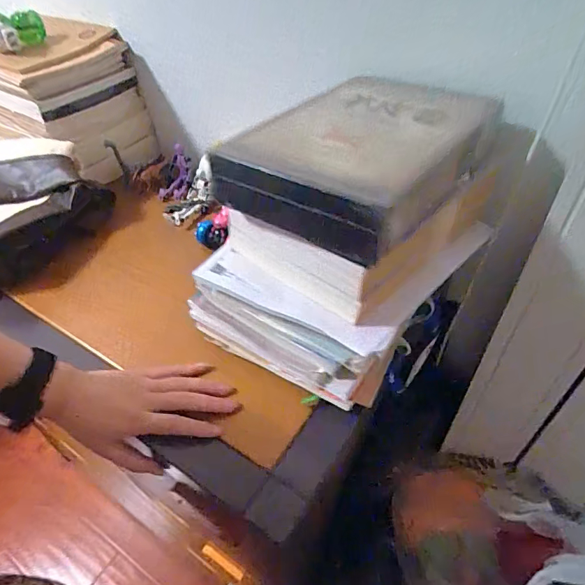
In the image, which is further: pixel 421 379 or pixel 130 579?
pixel 130 579

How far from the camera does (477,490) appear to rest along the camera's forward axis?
0.671 m

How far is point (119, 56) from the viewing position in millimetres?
729

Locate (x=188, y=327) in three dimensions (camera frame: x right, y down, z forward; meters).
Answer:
(-0.141, 0.048, 0.595)

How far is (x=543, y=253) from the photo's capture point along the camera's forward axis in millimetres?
442

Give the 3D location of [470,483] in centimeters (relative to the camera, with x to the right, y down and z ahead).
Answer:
(27.6, 29.6, 67.7)

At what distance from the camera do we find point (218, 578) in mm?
1057

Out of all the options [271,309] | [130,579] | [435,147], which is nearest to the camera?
[435,147]

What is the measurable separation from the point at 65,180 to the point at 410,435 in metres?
0.671

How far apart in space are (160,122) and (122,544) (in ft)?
3.430

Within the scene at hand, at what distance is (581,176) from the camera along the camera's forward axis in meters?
0.390

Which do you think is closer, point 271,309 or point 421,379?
point 271,309

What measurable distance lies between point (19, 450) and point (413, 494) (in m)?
1.147

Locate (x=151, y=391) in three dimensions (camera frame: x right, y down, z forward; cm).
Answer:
(-14.3, 10.0, 44.1)

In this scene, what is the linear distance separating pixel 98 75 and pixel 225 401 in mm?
589

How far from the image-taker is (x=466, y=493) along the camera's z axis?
677mm

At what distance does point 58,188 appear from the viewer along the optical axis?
660 millimetres

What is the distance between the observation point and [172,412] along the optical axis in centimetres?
43.3

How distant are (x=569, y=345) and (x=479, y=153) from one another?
0.244 meters

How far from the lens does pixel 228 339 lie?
486 mm

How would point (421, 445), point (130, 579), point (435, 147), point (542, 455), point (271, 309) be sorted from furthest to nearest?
1. point (130, 579)
2. point (421, 445)
3. point (542, 455)
4. point (271, 309)
5. point (435, 147)

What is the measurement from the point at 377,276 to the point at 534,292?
0.211 metres
